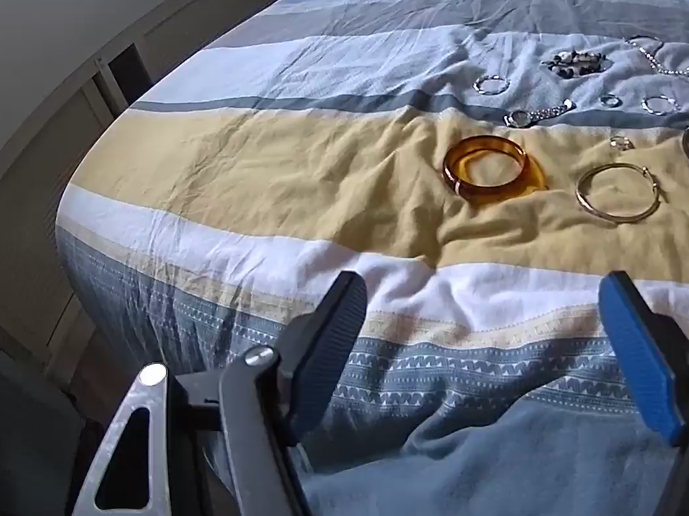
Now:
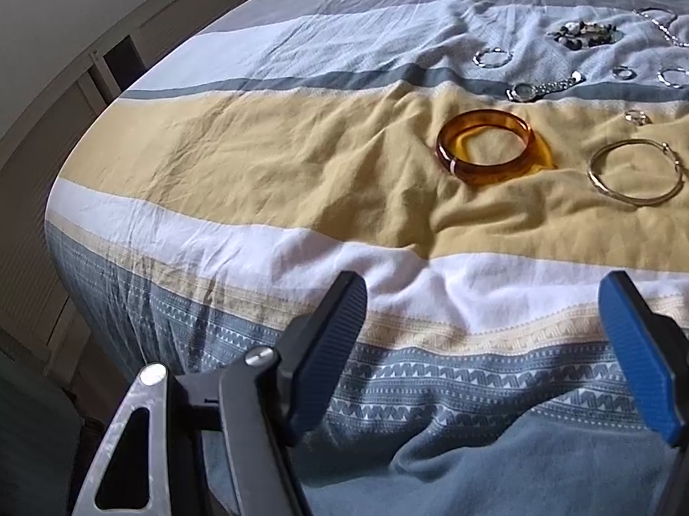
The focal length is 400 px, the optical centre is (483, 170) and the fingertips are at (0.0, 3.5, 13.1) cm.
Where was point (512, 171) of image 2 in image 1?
[509, 191]
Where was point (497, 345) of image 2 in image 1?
[497, 341]
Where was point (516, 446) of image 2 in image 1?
[513, 425]
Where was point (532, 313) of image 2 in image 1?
[526, 314]
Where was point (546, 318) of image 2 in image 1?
[538, 318]
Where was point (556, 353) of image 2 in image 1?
[546, 347]
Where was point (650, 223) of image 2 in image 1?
[629, 239]
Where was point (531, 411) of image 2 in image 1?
[525, 396]
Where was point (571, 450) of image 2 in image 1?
[559, 428]
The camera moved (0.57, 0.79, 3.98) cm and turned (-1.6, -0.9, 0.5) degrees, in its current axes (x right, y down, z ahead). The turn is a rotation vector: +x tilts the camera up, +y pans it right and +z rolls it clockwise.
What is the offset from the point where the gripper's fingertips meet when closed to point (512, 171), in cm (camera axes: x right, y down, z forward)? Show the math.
Match in image 1: (509, 191)
Lens distortion: small
With the camera's turn undone = (509, 191) rotated by (1.6, 0.9, -0.5) degrees = (515, 180)
Shift in y = 180 - 171 = 9 px, too small to triangulate
Estimated depth ≈ 27.9 cm
Right of the camera = (x - centre x) · depth / focal length = (512 - 483) · 27.9 / 400 = 2.0 cm
Down from the camera = (y - centre y) · depth / focal length = (171 - 170) · 27.9 / 400 = 0.1 cm
Offset = (right, down, depth) - fingertips = (2.0, 0.1, 27.9) - (0.0, 3.5, 13.1) = (2.0, -3.4, 14.8) cm
Between the fingers? no
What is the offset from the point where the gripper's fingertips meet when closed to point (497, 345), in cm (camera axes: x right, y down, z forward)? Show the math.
Match in image 1: (497, 341)
Lens distortion: small
With the camera's turn undone = (497, 341) rotated by (1.6, 0.9, -0.5) degrees = (505, 328)
Shift in y = 328 - 345 = -17 px
Pixels from centre = 328 - 170 = 158 px
Depth = (focal length · move down - pixels from centre · move ahead) / shift = (400 · 0.79 - 158 · 3.98) / (-17) = (316 - 628.84) / (-17) = -312.84 / (-17) = 18.4 cm
Right of the camera ≈ 0.7 cm
Down from the camera ≈ 8.7 cm
Offset = (right, down, depth) - fingertips = (0.7, 8.7, 18.4) - (0.0, 3.5, 13.1) = (0.7, 5.2, 5.3) cm
Between the fingers? no
